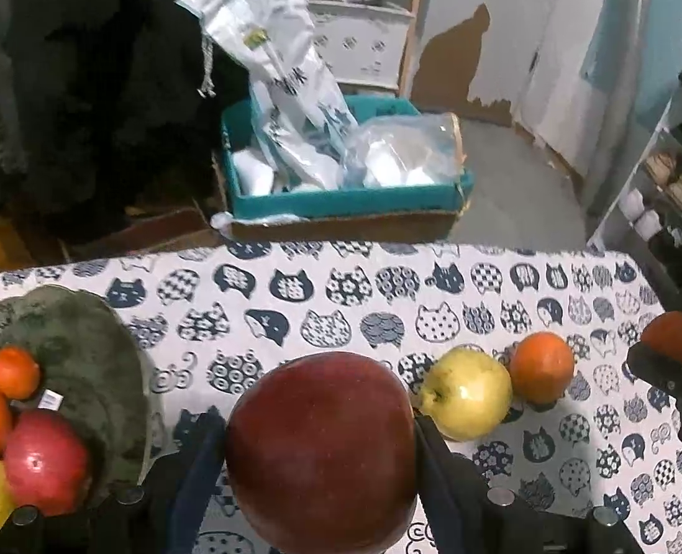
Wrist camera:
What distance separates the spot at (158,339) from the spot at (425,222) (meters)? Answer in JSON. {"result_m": 0.419}
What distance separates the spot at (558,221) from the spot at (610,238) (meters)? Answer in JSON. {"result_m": 0.209}
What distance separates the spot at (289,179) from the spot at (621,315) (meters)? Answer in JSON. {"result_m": 0.489}
